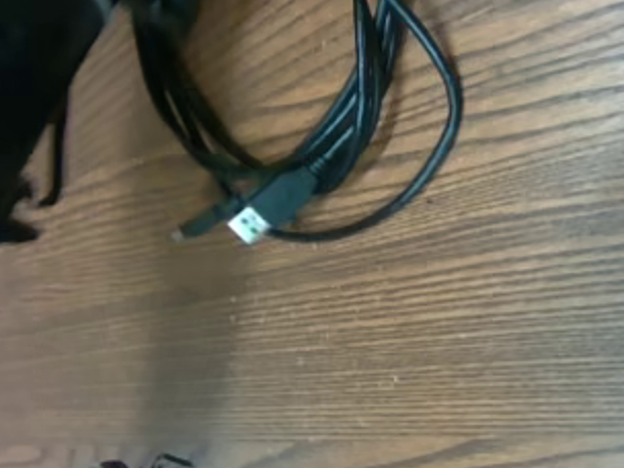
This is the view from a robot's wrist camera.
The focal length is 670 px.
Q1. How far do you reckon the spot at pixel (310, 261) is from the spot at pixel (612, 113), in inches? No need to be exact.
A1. 6 in

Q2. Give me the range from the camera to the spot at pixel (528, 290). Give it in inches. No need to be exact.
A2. 10 in

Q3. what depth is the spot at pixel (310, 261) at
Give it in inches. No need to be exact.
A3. 12 in

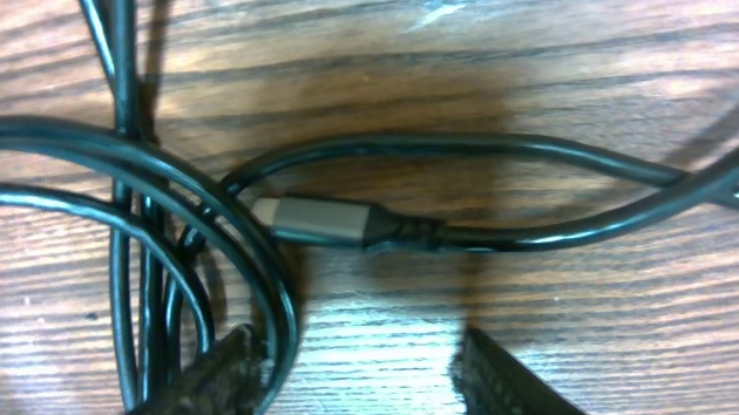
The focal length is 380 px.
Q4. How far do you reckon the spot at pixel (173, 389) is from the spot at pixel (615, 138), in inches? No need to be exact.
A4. 4 in

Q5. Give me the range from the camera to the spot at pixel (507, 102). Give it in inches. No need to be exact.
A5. 3 in

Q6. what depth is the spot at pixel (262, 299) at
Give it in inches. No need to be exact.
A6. 4 in

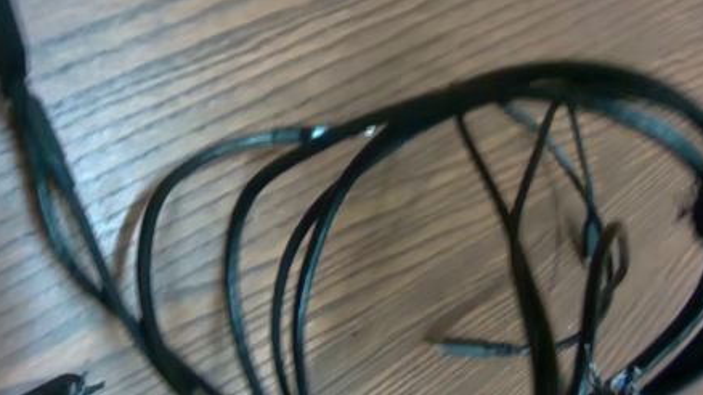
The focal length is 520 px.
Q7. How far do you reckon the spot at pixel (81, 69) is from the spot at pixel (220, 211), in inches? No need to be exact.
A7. 3 in

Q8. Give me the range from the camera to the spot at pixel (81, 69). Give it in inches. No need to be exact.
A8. 8 in

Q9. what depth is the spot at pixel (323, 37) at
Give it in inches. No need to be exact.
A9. 10 in

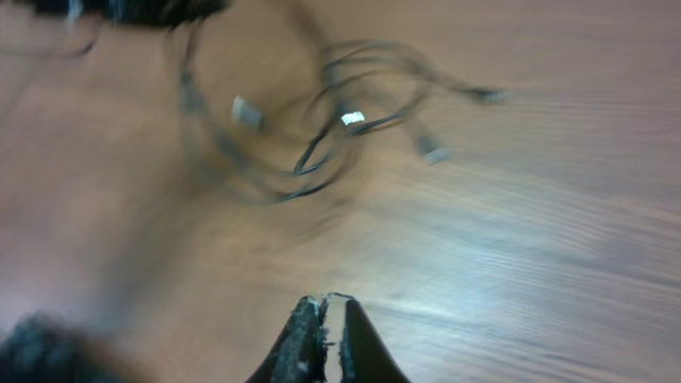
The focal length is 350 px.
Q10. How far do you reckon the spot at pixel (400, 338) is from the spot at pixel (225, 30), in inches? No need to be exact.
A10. 23 in

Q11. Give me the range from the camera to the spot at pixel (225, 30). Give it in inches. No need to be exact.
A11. 24 in

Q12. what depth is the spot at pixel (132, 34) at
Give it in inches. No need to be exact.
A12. 28 in

